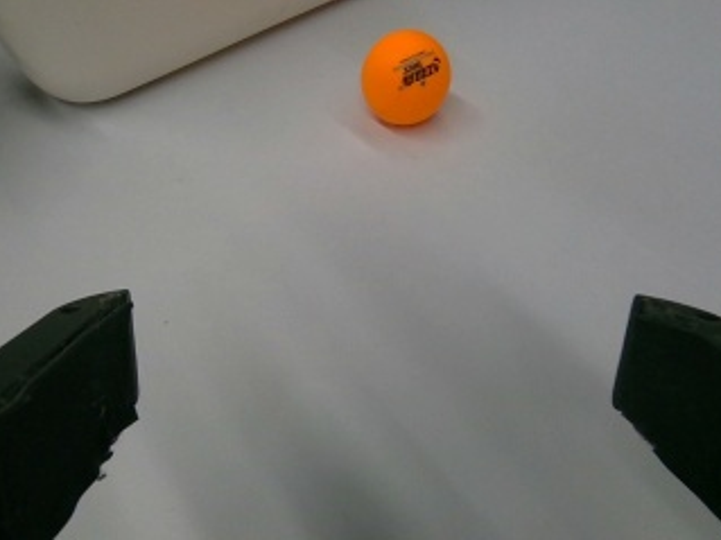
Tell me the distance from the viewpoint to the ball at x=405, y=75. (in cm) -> 20.6 cm
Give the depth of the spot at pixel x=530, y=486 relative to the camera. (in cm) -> 14.0 cm
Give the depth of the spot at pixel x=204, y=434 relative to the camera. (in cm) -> 14.9 cm
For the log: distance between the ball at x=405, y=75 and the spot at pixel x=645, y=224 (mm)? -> 111 mm
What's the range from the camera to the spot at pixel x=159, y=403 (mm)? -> 155 mm
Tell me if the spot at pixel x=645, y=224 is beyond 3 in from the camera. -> yes
